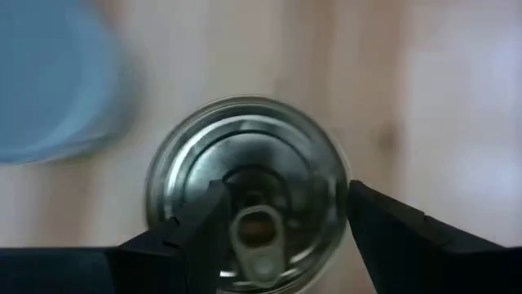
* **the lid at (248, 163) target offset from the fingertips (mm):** left by 18, then up by 3, then forward by 27
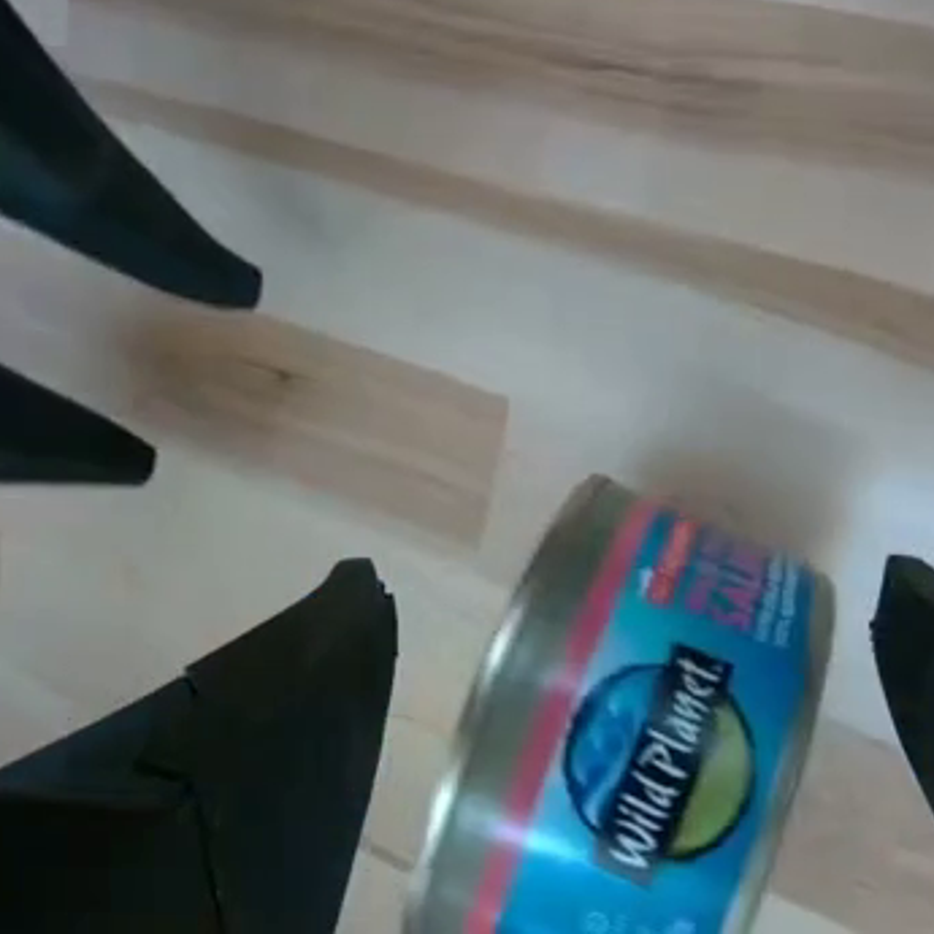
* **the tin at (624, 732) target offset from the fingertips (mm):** left by 1, then down by 18, then back by 1
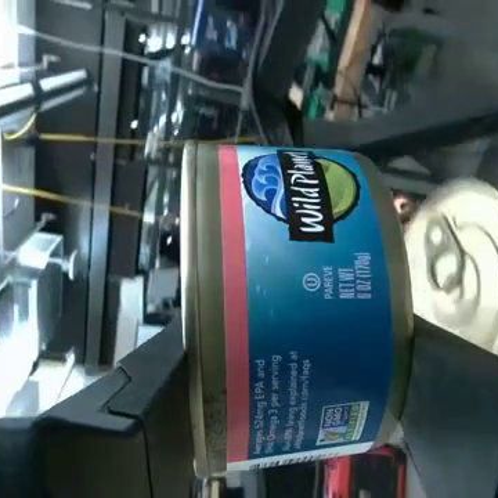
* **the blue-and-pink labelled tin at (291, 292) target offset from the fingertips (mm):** left by 3, then up by 20, then back by 20
